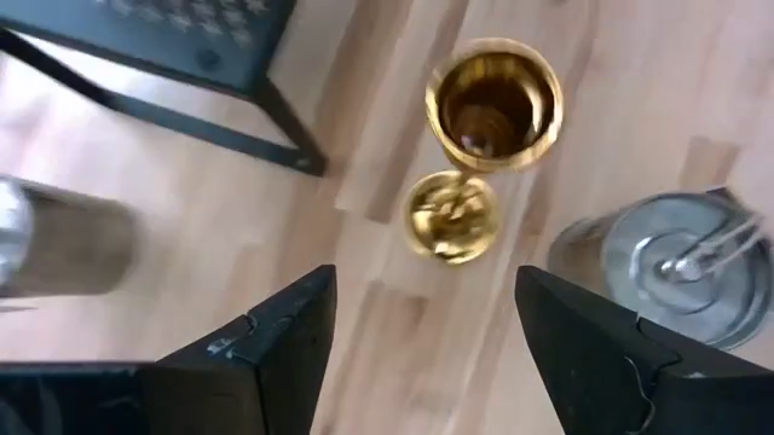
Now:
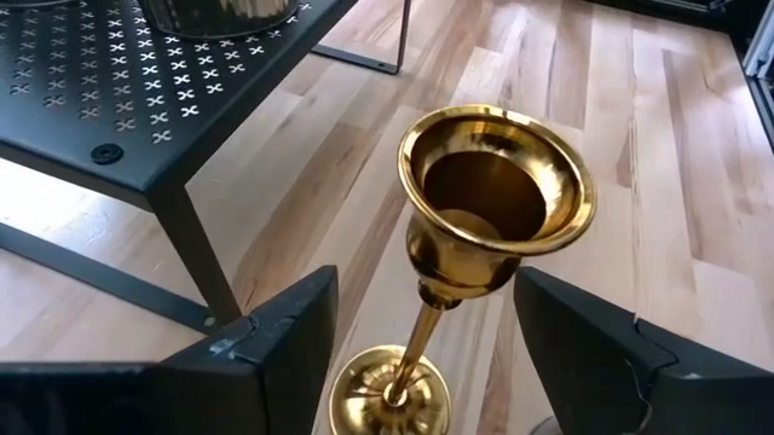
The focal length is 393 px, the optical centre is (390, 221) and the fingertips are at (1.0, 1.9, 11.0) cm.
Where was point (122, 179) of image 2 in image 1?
[224, 81]
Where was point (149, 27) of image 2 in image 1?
out of view
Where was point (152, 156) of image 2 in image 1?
[241, 57]
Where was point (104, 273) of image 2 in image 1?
[217, 132]
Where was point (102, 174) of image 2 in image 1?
[212, 81]
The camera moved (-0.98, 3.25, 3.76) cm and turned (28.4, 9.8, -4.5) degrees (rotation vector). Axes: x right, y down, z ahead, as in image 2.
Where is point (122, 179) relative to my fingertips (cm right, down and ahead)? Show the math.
Match in image 1: (224, 81)
Lens distortion: small
Without the rotation = (224, 81) rotated by (-28.4, -9.8, 4.5) degrees = (154, 263)
Parallax in y = 263 - 179 = 84 px
Pixels from centre = 263 - 221 = 42 px
Depth = (focal length * move down - pixels from centre * move ahead) / parallax = (393 * 3.25 - 42 * 3.76) / 84 = (1277.25 - 157.92) / 84 = 1119.33 / 84 = 13.3 cm
Right of the camera = (x - centre x) * depth / focal length = (122 - 390) * 13.3 / 393 = -9.1 cm
Down from the camera = (y - centre y) * depth / focal length = (179 - 221) * 13.3 / 393 = -1.4 cm
Offset = (right, down, depth) - fingertips = (-9.1, -1.4, 13.3) - (1.0, 1.9, 11.0) = (-10.1, -3.3, 2.3) cm
If I closed now, would that point be between the fingertips? no
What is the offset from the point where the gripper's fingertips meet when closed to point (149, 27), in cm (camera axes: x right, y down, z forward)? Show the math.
Match in image 1: out of view, so can't triangulate
Depth by eye ~ 18.8 cm
Right of the camera ~ -11.7 cm
Down from the camera ~ -9.4 cm
Offset = (right, down, depth) - fingertips = (-11.7, -9.4, 18.8) - (1.0, 1.9, 11.0) = (-12.7, -11.3, 7.8) cm
If I closed now, would that point be between the fingertips? no
